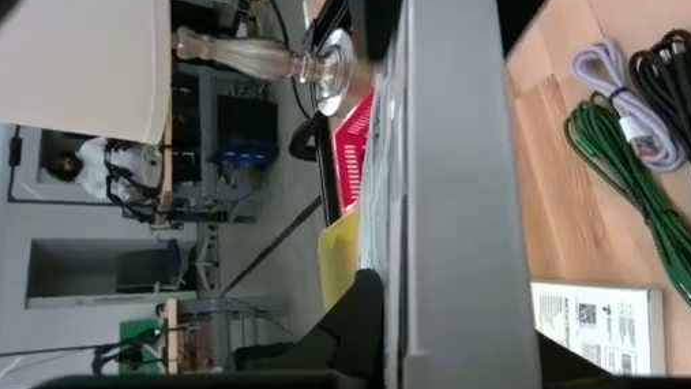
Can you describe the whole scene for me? This is a sideways view of a wooden work surface with bundled cables, a white package with printed labels, and a large grey object across the middle. A lamp with a pale shade and a shiny base is nearby, along with red and yellow items. In the background, a person in a white top is near some desks and equipment in a room with a grey floor.
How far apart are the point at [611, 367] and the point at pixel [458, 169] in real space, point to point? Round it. 0.3m
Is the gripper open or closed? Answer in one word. Open
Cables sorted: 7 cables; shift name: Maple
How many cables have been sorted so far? So far, 7 cables have been sorted.
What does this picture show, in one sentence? It shows a sideways close-up of a cluttered work area with cables, a lamp and a big grey object, with a person and desks in the room behind.
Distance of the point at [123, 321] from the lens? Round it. 4.3m
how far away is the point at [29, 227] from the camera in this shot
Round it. 4.1m
